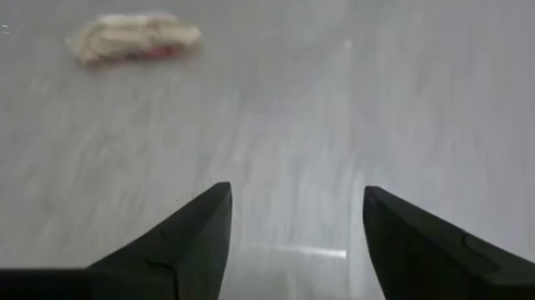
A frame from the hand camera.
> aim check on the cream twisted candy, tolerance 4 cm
Nope.
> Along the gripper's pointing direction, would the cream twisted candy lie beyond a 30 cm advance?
Nope.
